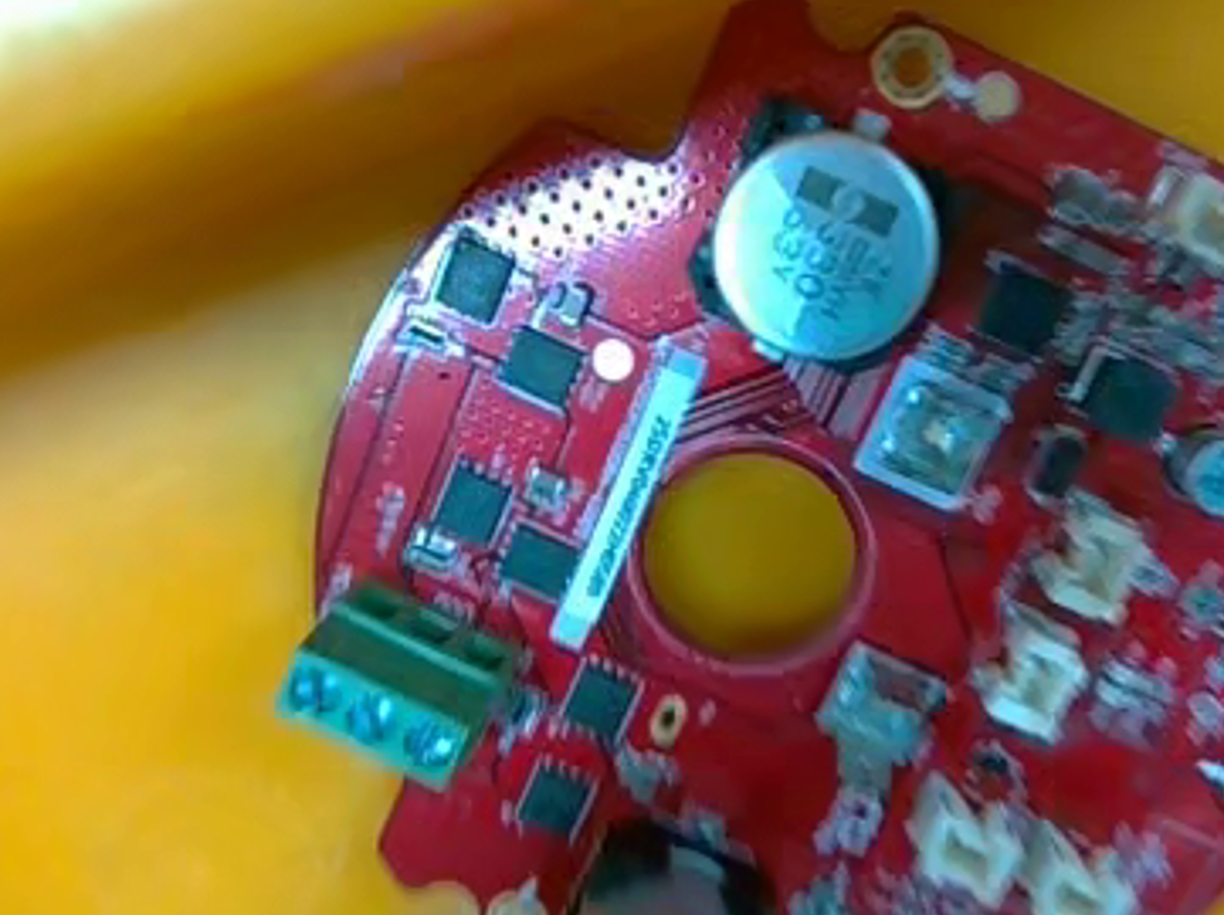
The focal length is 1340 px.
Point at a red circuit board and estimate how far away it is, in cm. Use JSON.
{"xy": [581, 245], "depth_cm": 10.8}
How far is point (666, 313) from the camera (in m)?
0.108
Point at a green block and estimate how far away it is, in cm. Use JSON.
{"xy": [411, 689], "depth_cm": 10.7}
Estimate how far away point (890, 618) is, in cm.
11.4
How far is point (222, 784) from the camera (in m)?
0.125
